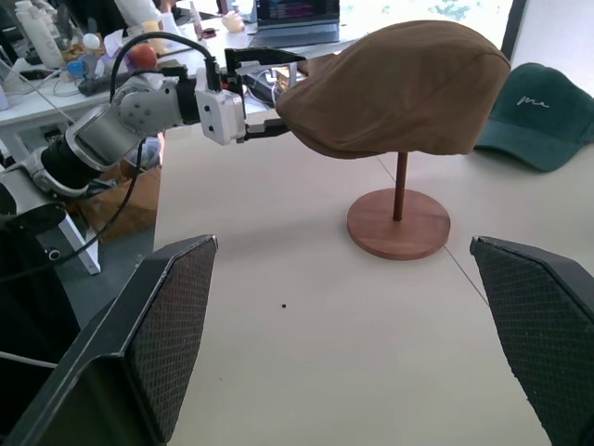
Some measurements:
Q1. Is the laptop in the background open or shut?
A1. Open

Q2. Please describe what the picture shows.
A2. A robotic arm reaches toward a brown flat cap displayed on a wooden stand, with a green cap beside it on a pale table and a cluttered desk in the background.

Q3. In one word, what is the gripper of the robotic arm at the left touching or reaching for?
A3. Cap

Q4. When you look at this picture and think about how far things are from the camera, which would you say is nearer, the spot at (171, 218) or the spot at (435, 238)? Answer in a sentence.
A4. It looks like the spot at (435, 238) is nearer.

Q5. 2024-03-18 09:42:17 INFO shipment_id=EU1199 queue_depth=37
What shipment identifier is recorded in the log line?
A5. EU1199

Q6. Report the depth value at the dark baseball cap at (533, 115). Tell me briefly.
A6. Looks like 0.646 m.

